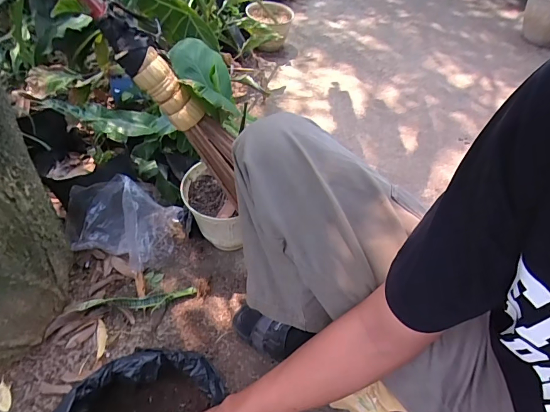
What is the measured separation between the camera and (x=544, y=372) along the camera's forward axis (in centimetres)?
31.8

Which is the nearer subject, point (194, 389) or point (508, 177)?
point (508, 177)

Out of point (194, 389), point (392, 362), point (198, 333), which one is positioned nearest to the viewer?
point (392, 362)

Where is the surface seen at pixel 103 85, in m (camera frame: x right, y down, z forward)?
(-0.575, -0.406, 1.228)

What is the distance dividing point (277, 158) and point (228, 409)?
337 millimetres

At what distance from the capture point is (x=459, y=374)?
1.350ft

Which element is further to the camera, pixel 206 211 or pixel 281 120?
pixel 206 211

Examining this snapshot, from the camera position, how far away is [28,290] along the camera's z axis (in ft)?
2.140

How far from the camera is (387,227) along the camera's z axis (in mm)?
426

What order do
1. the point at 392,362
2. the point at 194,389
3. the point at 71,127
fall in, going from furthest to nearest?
the point at 71,127, the point at 194,389, the point at 392,362

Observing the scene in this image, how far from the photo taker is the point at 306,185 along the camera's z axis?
1.410 ft

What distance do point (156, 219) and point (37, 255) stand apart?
28.0cm

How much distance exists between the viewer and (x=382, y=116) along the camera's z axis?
1.328 metres

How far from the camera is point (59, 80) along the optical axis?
2.982 ft

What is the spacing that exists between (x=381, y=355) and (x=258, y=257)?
234 mm

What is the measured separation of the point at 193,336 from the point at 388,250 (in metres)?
0.501

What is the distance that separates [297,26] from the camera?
5.362 ft

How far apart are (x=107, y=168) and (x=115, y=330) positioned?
34.8cm

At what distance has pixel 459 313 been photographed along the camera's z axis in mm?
339

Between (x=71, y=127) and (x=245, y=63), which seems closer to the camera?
(x=71, y=127)

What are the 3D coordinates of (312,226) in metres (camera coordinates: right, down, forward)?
(0.045, 0.024, 0.436)

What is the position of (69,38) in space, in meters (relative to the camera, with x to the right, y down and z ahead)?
(-0.533, -0.434, 0.948)

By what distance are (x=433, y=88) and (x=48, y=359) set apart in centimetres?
157.2
